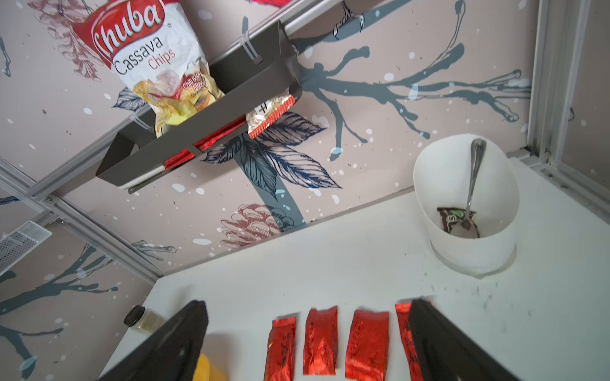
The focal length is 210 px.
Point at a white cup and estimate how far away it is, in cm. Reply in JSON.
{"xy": [441, 172], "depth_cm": 34.1}
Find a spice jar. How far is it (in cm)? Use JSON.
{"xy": [143, 319], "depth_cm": 50.2}
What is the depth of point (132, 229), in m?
0.70
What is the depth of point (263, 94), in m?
0.29
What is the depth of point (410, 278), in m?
0.38
